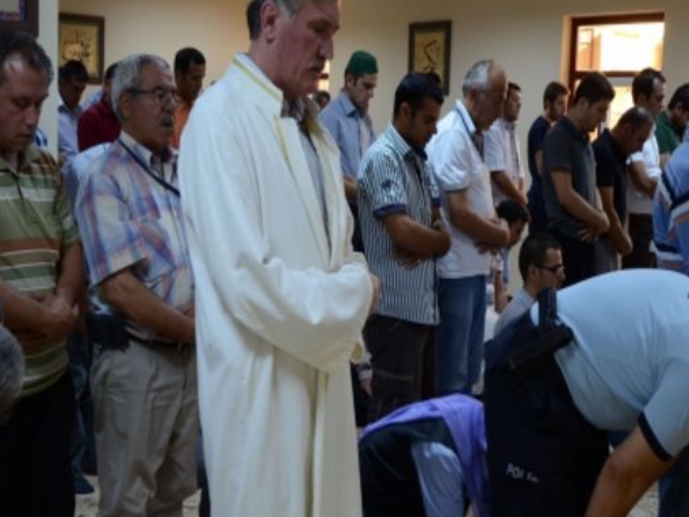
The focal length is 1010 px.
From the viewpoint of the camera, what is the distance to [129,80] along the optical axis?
2.47 m

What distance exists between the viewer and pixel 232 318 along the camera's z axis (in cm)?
161

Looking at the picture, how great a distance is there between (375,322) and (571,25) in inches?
236

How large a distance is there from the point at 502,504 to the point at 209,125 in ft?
3.40

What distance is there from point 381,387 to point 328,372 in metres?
1.86

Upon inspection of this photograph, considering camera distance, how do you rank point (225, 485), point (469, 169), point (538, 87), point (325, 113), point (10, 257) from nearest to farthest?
point (225, 485), point (10, 257), point (469, 169), point (325, 113), point (538, 87)

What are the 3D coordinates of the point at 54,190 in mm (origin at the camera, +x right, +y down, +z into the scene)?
(-678, -160, 2344)

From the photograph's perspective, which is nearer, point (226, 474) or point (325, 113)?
point (226, 474)

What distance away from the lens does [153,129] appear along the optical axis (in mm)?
2421

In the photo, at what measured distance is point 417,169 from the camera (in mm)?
3489

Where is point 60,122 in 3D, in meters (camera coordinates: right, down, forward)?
(-1.53, -0.73, 5.39)

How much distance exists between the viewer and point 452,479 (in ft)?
7.64

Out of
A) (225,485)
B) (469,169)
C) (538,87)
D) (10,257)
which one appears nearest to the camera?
(225,485)

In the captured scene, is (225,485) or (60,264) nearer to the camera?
(225,485)

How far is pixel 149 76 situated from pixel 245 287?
1.11 m

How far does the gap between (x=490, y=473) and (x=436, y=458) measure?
21 cm

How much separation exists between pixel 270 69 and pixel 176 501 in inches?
48.0

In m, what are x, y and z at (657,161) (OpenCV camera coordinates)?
(1.73, -0.54, 5.67)

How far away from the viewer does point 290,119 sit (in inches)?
67.0

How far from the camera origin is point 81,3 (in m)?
9.11

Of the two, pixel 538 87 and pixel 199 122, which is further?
pixel 538 87

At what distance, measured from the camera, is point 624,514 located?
6.30 ft

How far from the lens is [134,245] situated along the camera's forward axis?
89.5 inches
